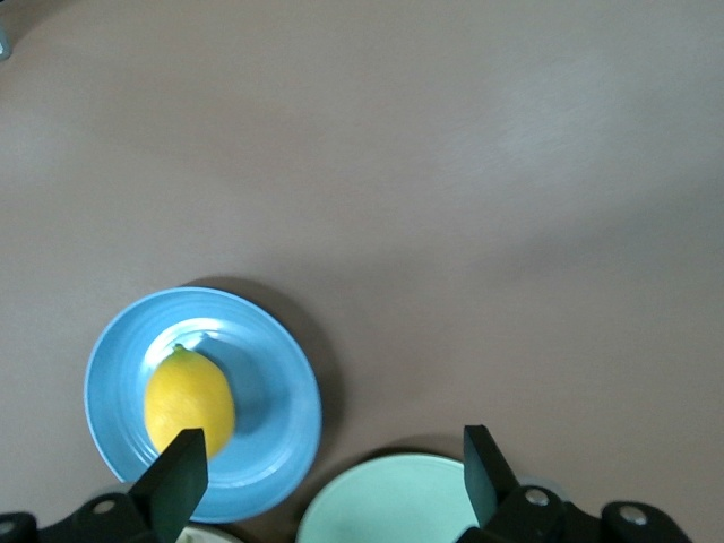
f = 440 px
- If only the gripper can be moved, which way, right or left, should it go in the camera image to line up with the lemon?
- Left
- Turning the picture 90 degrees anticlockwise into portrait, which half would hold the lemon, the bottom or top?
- Bottom
